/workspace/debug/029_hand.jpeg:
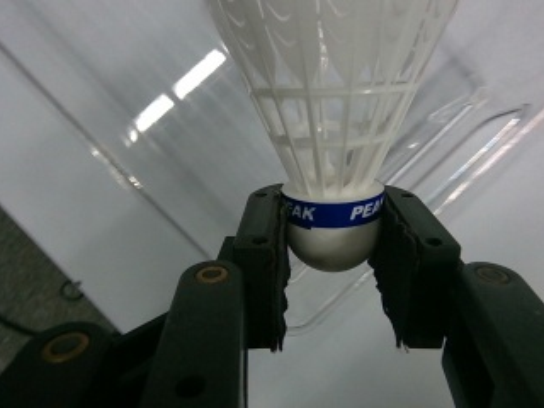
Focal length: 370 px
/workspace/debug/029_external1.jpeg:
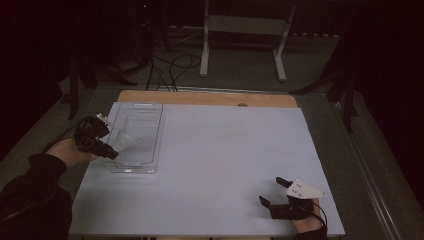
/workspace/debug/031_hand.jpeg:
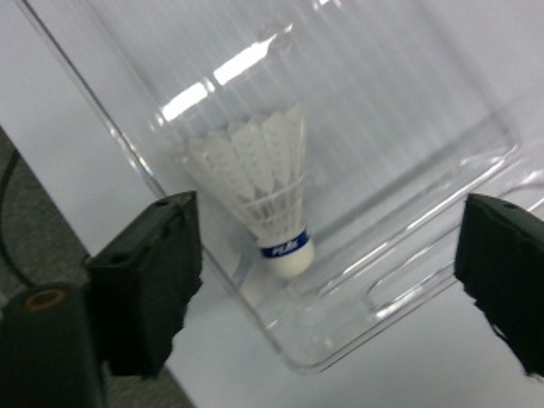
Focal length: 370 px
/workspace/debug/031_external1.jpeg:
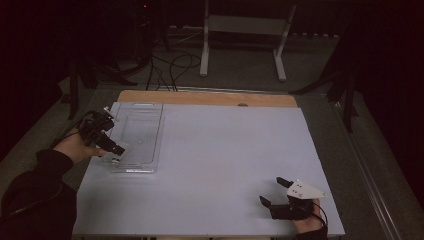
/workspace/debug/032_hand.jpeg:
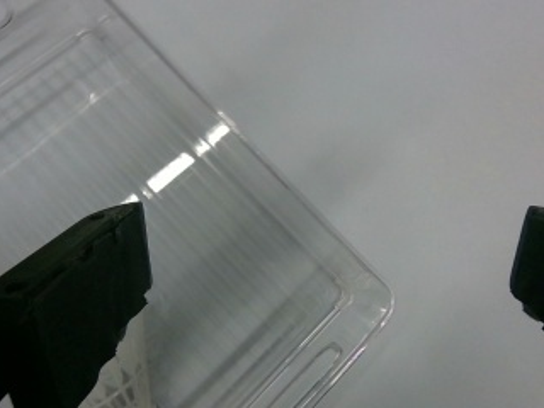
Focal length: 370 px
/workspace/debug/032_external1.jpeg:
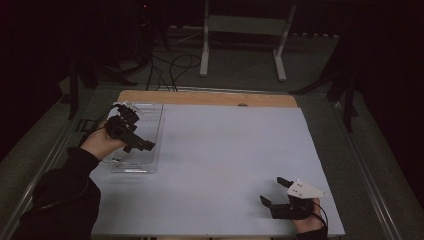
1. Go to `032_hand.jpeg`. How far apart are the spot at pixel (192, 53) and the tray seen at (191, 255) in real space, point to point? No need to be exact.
Approx. 138 mm
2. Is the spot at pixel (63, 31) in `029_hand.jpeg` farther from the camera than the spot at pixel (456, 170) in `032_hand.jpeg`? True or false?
False
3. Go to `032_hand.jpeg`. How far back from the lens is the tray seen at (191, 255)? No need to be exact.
Approx. 232 mm
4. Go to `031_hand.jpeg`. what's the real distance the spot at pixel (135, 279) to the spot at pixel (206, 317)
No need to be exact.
Approx. 146 mm
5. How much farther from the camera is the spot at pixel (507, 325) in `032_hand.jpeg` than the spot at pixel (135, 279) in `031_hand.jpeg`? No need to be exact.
161 mm
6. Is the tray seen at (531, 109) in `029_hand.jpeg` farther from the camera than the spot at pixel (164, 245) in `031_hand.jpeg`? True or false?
True
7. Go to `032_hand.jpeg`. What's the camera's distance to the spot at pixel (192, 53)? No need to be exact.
Approx. 257 mm
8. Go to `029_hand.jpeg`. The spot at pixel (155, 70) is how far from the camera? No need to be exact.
Approx. 192 mm
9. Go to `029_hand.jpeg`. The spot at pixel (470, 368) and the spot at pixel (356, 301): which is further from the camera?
The spot at pixel (356, 301)
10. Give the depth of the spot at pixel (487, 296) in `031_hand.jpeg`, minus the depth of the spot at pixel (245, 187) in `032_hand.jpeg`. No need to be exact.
-155 mm
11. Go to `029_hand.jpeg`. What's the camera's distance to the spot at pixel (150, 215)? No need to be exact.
Approx. 195 mm
